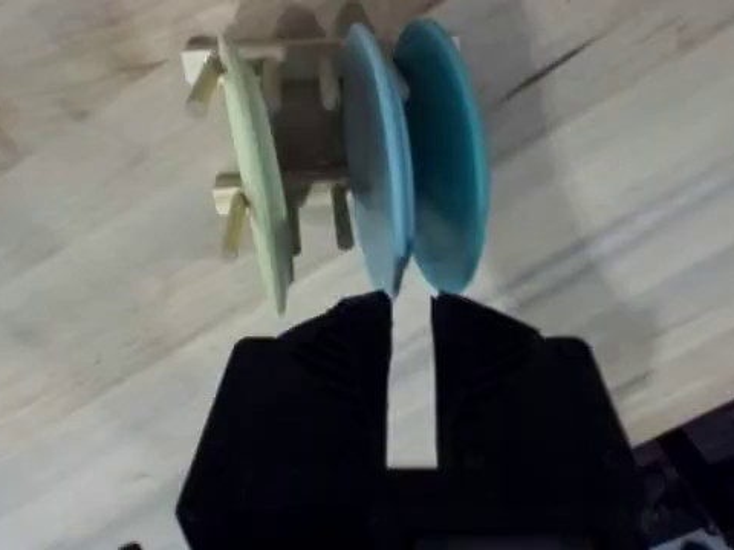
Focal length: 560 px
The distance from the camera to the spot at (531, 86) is 0.288 metres.
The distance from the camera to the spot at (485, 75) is 0.283 metres.
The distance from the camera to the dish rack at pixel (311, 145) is 0.293 metres.
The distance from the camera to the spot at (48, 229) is 0.309 metres.
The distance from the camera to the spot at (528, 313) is 0.377 metres.
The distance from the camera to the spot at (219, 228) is 0.318 metres.
